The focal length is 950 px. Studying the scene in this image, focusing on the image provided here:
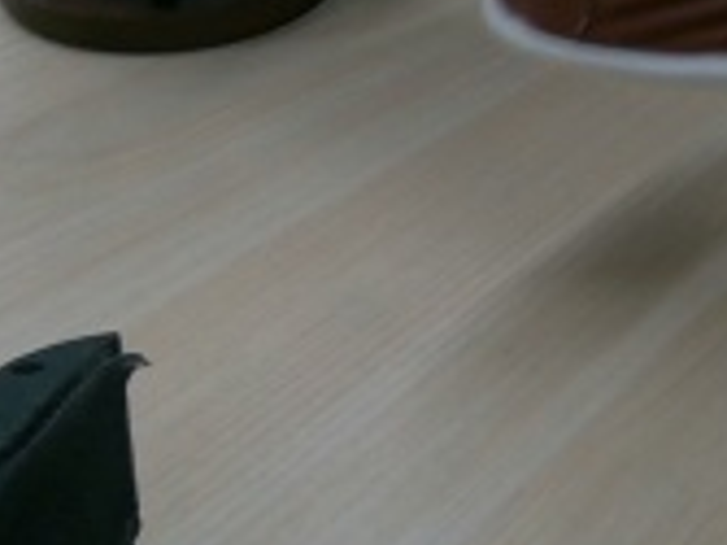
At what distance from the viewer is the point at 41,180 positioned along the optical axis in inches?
9.07

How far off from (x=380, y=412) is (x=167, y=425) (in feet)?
0.127

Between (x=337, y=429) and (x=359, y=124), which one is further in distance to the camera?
(x=359, y=124)

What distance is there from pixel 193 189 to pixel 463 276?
2.71 inches

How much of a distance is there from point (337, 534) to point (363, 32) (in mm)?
170

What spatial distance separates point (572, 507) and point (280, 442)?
53 mm

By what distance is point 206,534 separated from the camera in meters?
0.156

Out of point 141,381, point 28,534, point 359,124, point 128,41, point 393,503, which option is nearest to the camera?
point 28,534

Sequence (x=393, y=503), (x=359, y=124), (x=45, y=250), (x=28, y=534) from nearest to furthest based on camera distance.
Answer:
(x=28, y=534), (x=393, y=503), (x=45, y=250), (x=359, y=124)

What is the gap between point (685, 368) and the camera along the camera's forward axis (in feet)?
0.588

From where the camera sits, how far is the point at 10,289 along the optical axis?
202 millimetres

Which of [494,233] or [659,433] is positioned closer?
[659,433]

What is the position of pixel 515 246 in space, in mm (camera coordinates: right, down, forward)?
(34, -6, 208)

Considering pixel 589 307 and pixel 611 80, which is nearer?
pixel 589 307

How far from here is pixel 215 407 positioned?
0.176m

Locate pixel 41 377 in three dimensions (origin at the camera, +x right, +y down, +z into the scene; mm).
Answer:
(-29, 10, 87)

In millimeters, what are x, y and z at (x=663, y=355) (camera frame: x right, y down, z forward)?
(59, 16, 182)

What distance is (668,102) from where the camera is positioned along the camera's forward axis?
0.250 meters

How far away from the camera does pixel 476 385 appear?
17.8 centimetres

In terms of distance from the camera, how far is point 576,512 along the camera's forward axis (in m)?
0.156

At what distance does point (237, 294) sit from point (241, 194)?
0.112 feet

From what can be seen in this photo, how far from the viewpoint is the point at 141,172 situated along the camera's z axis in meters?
0.232

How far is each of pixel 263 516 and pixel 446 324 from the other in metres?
0.056
